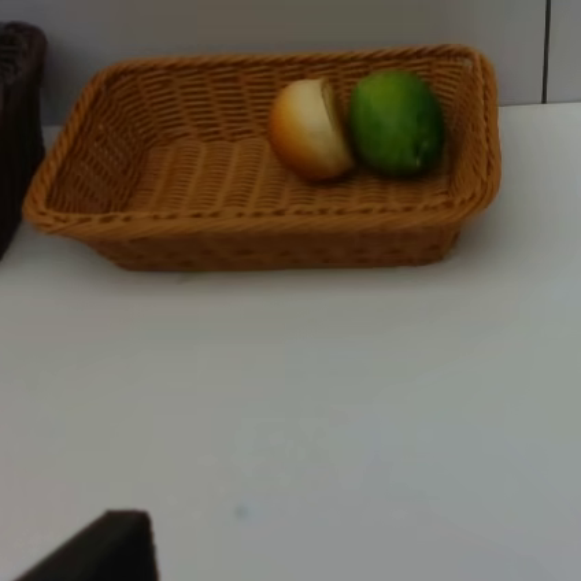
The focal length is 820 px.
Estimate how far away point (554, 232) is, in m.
0.526
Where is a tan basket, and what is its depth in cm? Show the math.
Pixel: (158, 219)
Edge pixels: (37, 173), (501, 152)
Size in the image = sqrt((501 - 37)**2 + (173 - 152)**2) = 464 px
Physical size ~ 27.8 cm
Distance from the camera = focal length * physical size / size in the image = 820 * 27.8 / 464 = 49.1 cm
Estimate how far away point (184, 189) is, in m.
0.571
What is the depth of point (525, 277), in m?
0.499
